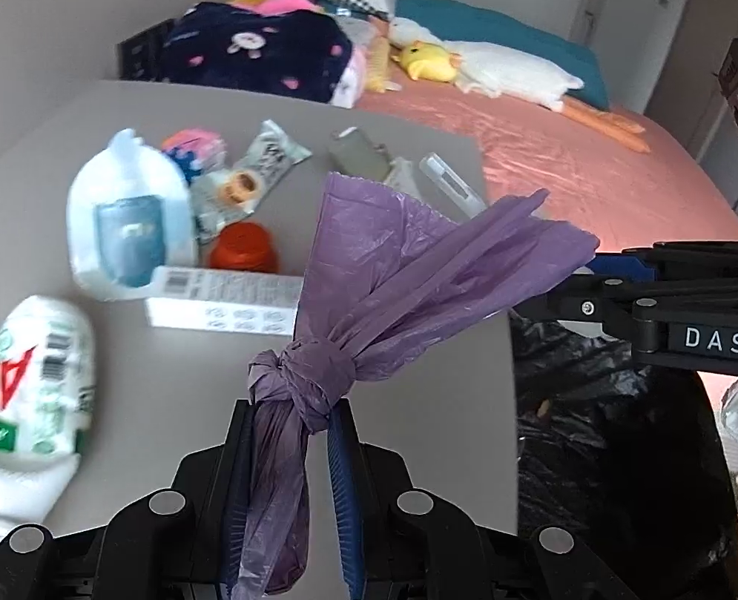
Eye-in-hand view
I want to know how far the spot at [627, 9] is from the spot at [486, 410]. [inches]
174.3
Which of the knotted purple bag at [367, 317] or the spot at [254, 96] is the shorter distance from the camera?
knotted purple bag at [367, 317]
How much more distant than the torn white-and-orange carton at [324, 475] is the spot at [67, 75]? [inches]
Not in frame
